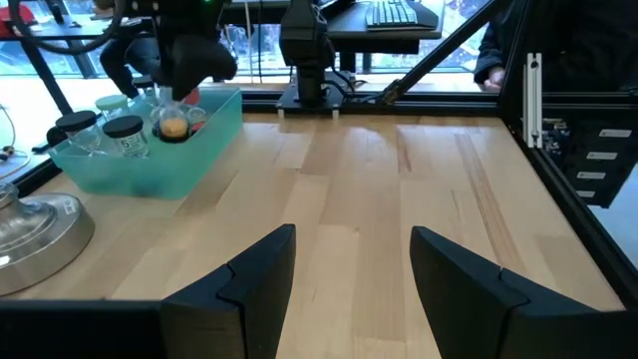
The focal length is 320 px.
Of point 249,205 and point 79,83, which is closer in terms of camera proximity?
point 249,205

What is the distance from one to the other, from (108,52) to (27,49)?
0.482 metres

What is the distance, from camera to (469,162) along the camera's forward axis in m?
0.473

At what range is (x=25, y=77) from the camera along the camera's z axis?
11.194 ft

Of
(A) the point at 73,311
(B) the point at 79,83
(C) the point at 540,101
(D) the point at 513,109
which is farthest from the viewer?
(B) the point at 79,83

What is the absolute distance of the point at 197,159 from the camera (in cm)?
45.8

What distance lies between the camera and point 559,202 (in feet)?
1.298

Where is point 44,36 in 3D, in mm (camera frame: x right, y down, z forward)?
(-1645, -867, 1893)

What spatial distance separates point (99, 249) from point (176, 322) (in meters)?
0.411

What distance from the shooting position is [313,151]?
52.2cm

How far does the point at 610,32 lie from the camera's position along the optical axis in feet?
2.864

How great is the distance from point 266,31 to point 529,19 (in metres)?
0.762

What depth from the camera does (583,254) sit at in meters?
0.328

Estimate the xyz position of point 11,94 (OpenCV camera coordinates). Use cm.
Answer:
(-319.0, -90.9, 328.5)

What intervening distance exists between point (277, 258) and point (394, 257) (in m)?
0.277

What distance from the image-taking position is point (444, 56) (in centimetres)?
53.5

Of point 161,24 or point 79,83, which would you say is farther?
point 79,83
